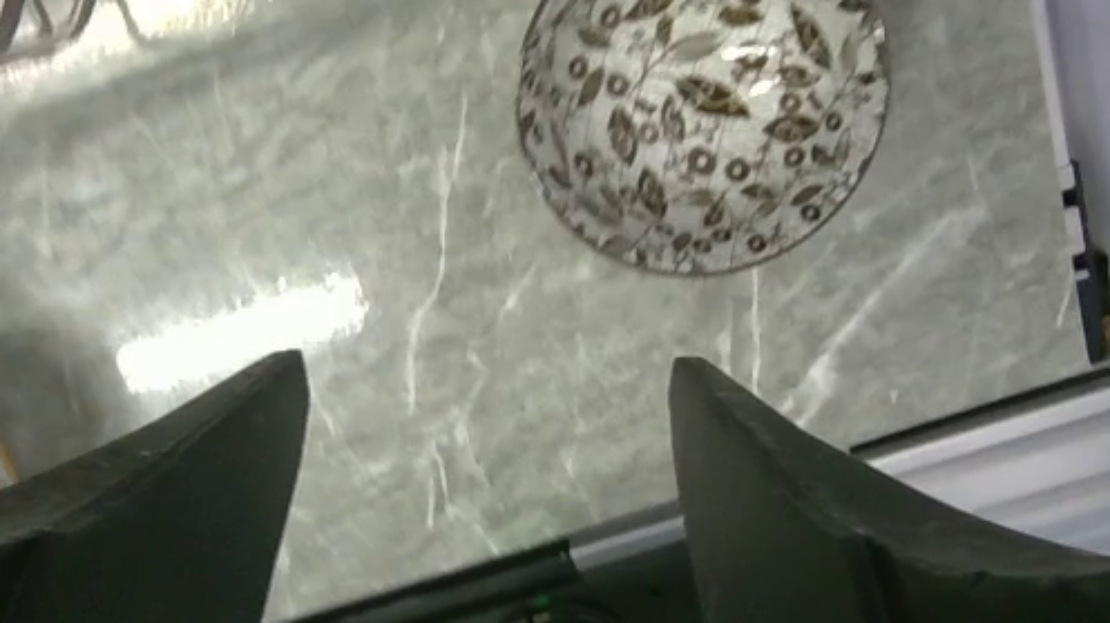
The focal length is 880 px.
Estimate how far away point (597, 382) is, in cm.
36.5
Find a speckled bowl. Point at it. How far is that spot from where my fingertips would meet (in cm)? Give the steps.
Where the fingertips would meet: at (483, 374), depth ≈ 14.9 cm
Speckled bowl: at (702, 83), depth ≈ 32.1 cm
Forward = object depth − fingertip depth = 32.1 − 14.9 = 17.2 cm
Right of the fingertips ≈ 7.4 cm
Down from the fingertips ≈ -8.5 cm
Straight-line distance = √(forward² + right² + down²) = √(17.2² + 7.4² + (-8.5)²) = 20.6 cm
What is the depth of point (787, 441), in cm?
10.1
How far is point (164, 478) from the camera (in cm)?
9.1
